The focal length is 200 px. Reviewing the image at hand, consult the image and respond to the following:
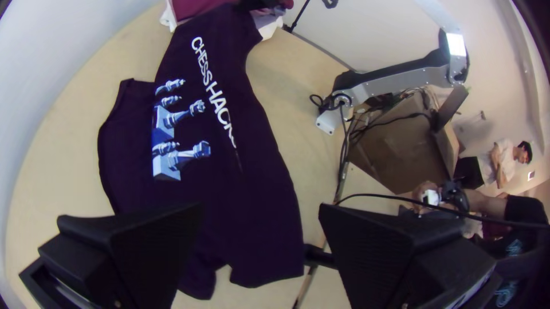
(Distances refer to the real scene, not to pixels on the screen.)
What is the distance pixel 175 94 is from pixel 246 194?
236 mm

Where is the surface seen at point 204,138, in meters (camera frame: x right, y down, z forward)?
(-0.103, -0.037, 0.347)

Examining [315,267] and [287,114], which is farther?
[287,114]

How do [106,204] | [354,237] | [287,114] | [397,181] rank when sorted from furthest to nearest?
[397,181], [287,114], [106,204], [354,237]

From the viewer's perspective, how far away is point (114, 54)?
1.209 ft

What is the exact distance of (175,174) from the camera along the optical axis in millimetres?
327

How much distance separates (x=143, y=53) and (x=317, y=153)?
519 mm

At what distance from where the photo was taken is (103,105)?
332mm

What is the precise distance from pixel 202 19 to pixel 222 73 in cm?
15.4

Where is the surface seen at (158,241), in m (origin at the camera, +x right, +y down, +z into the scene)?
(-0.037, 0.031, 0.061)

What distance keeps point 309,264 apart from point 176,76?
0.482 m

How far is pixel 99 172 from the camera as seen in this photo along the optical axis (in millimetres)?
295

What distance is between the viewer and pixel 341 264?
7.9 cm

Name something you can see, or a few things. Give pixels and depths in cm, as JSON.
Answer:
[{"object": "t-shirt", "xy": [246, 194], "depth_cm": 34.2}]

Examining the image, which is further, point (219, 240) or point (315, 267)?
point (315, 267)

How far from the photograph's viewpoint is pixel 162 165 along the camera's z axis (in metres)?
0.317

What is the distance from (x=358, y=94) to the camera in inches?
14.73

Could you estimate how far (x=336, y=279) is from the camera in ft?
1.278
